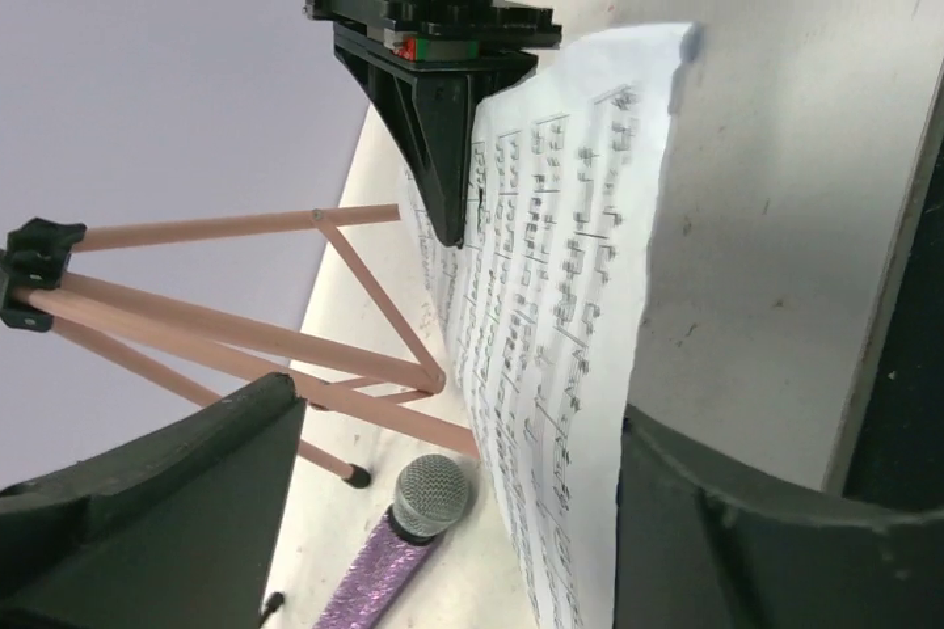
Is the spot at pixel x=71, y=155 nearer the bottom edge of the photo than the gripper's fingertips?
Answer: No.
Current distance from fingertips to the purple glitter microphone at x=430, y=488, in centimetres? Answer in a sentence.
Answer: The purple glitter microphone at x=430, y=488 sits 24.5 cm from the gripper's fingertips.
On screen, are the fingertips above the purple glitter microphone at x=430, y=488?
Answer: Yes.
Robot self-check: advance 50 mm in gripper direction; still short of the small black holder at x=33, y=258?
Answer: Yes.
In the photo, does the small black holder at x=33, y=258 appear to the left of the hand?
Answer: Yes.
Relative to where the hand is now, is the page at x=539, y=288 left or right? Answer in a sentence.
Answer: For alignment with the page at x=539, y=288, the direction of travel is right.
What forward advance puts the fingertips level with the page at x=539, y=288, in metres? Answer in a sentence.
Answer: The page at x=539, y=288 lies ahead of the gripper tips, along the gripper axis, by 0.027 m.
